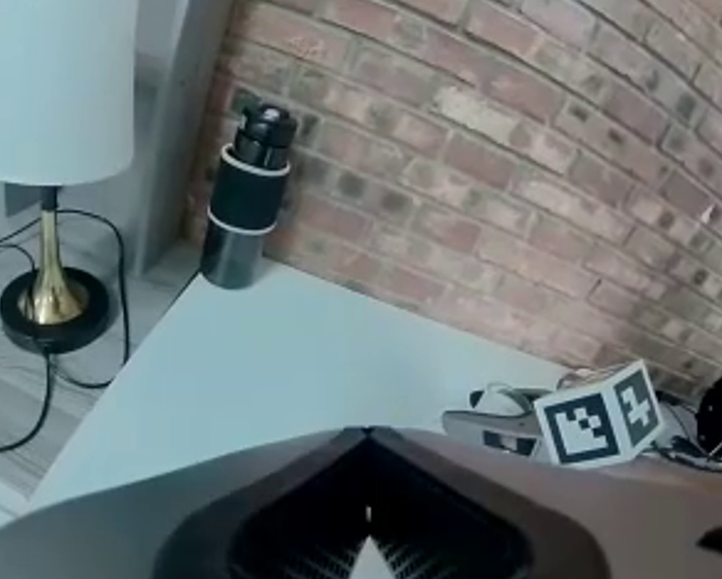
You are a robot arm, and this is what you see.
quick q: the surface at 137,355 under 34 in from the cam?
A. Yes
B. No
A. Yes
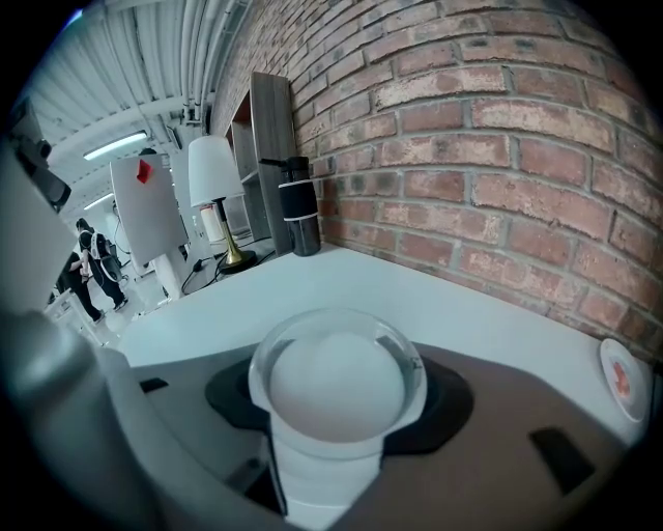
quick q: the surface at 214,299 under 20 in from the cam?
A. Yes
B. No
A. Yes
